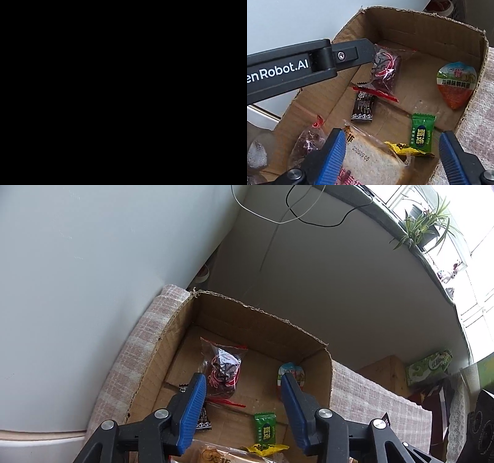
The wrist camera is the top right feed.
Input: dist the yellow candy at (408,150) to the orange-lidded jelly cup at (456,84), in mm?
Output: Around 81 millimetres
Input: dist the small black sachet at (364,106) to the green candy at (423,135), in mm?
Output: Around 80 millimetres
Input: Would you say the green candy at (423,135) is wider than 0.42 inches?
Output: Yes
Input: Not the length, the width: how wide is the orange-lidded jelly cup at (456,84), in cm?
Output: Around 4.1 centimetres
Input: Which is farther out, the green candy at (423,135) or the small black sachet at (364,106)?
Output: The small black sachet
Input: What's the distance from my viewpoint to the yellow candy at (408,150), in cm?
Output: Around 19.4 centimetres
